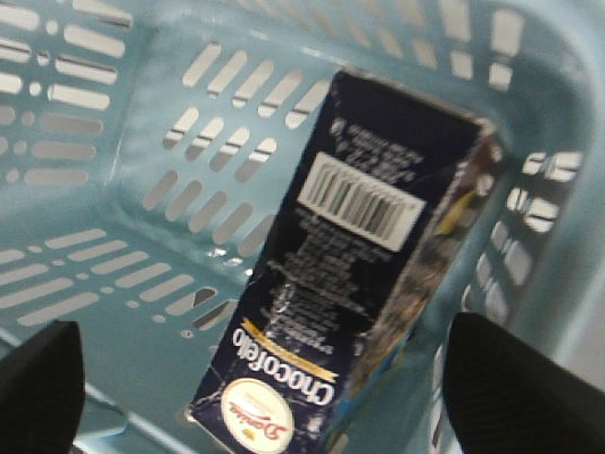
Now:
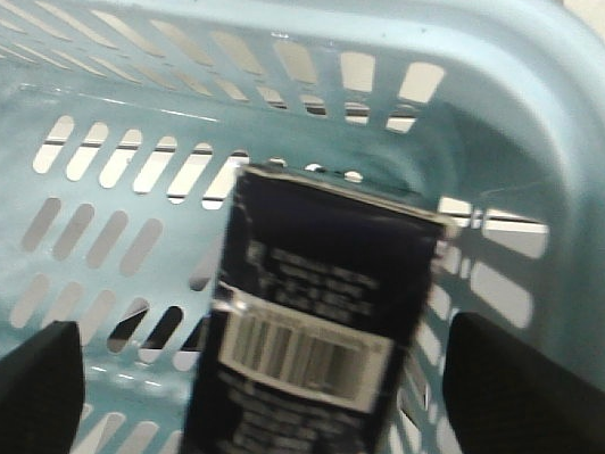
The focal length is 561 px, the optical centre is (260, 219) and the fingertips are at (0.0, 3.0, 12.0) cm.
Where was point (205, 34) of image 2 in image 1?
out of view
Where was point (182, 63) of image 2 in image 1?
[317, 1]
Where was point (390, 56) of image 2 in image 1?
out of view
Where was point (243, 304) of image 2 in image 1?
[322, 161]
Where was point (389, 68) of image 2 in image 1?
[481, 15]
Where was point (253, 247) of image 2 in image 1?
[336, 122]
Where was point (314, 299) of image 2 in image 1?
[373, 164]
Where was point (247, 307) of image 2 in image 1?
[324, 164]
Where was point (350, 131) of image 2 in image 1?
[458, 85]
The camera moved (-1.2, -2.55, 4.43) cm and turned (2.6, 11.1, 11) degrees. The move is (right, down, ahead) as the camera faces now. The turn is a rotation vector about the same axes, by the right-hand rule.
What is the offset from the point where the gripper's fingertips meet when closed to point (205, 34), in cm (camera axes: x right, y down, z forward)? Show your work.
Same point in image 1: out of view, so can't triangulate
Estimated depth ~ 13.8 cm
Right of the camera = (x - centre x) * depth / focal length = (205 - 260) * 13.8 / 561 = -1.4 cm
Down from the camera = (y - centre y) * depth / focal length = (34 - 219) * 13.8 / 561 = -4.6 cm
Offset = (right, down, depth) - fingertips = (-1.4, -4.6, 13.8) - (0.0, 3.0, 12.0) = (-1.4, -7.6, 1.8) cm
If I closed now, would that point be between the fingertips? no
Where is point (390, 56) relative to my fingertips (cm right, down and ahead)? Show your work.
Same point in image 1: out of view, so can't triangulate
Estimated depth ~ 12.5 cm
Right of the camera = (x - centre x) * depth / focal length = (390 - 260) * 12.5 / 561 = 2.9 cm
Down from the camera = (y - centre y) * depth / focal length = (56 - 219) * 12.5 / 561 = -3.6 cm
Offset = (right, down, depth) - fingertips = (2.9, -3.6, 12.5) - (0.0, 3.0, 12.0) = (2.9, -6.6, 0.5) cm
If I closed now, would that point be between the fingertips? no
